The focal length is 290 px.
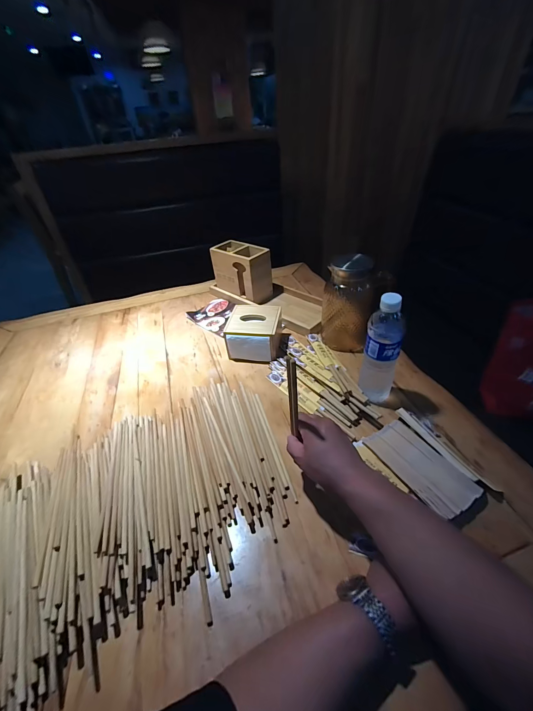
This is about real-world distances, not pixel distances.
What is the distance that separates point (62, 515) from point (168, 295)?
73.7cm

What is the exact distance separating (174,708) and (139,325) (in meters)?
0.80

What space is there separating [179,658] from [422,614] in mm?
266

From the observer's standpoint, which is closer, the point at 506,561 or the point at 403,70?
the point at 506,561

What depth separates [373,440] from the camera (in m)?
0.51

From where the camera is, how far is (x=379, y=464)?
1.559 ft

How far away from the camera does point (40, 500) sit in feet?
1.49

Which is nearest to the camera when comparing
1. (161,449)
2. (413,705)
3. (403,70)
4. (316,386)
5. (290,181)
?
(413,705)

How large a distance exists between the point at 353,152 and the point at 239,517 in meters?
1.61

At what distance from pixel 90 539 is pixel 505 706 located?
0.46 metres

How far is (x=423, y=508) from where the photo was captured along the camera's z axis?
1.076 ft

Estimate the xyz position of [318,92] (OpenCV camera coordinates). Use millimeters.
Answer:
(234, -1189, 1315)

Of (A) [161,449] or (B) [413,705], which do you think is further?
(A) [161,449]

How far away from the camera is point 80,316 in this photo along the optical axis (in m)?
0.95

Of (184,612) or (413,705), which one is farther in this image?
(184,612)

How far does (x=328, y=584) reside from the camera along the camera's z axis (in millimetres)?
376

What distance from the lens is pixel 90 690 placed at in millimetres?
318

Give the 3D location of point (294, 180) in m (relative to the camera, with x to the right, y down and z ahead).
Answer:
(0.162, -1.003, 1.671)

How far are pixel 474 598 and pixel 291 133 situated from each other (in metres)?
1.86

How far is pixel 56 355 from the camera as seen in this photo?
0.78 metres

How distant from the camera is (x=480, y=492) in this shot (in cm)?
42.3

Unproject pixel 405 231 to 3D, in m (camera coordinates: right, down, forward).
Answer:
(0.727, -0.650, 1.524)

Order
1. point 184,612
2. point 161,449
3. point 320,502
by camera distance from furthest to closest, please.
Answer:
point 161,449 → point 320,502 → point 184,612
